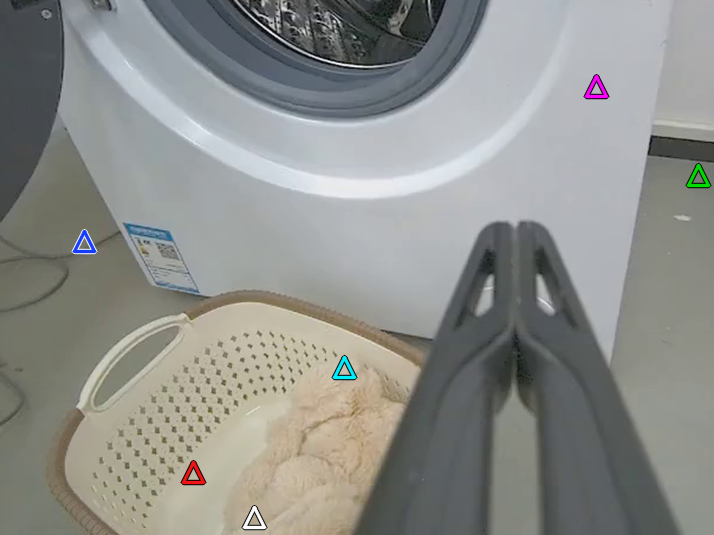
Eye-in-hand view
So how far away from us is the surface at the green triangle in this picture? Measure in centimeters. ~89.2 centimeters
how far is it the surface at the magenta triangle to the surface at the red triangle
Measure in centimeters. ~54.8 centimeters
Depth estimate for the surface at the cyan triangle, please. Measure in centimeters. ~56.1 centimeters
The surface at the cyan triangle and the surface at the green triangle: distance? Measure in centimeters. ~71.5 centimeters
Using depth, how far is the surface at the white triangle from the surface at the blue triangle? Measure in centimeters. ~67.2 centimeters
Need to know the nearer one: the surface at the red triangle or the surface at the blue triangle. The surface at the red triangle
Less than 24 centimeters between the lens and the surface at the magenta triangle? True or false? False
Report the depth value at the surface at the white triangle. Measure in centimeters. ~50.9 centimeters
